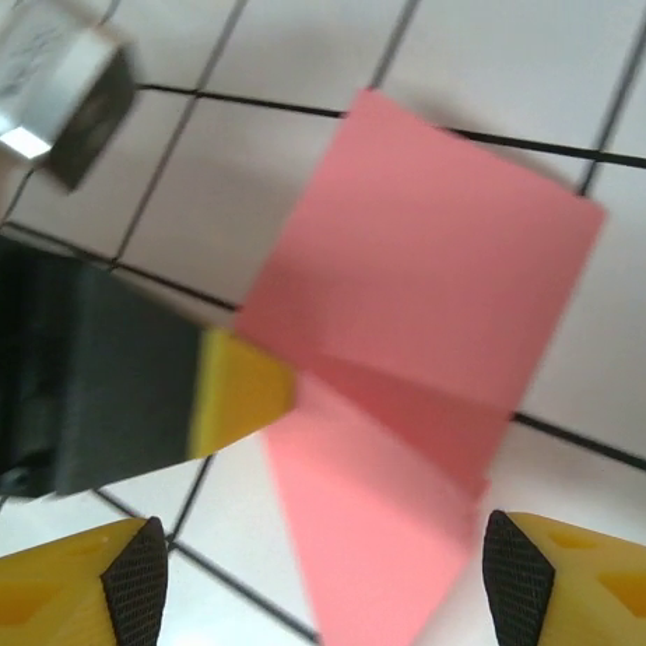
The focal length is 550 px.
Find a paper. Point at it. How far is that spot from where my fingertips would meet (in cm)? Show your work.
Where the fingertips would meet: pixel (325, 545), depth ≈ 9.3 cm
Paper: pixel (414, 285), depth ≈ 21.5 cm
Ahead = object depth − fingertip depth = 21.5 − 9.3 = 12.2 cm
Right of the fingertips ≈ 3.7 cm
Down from the fingertips ≈ -5.6 cm
Distance = √(ahead² + right² + down²) = √(12.2² + 3.7² + (-5.6)²) = 13.9 cm
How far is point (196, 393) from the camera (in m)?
0.142
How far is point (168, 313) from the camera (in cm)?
13.9
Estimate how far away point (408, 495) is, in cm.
19.2
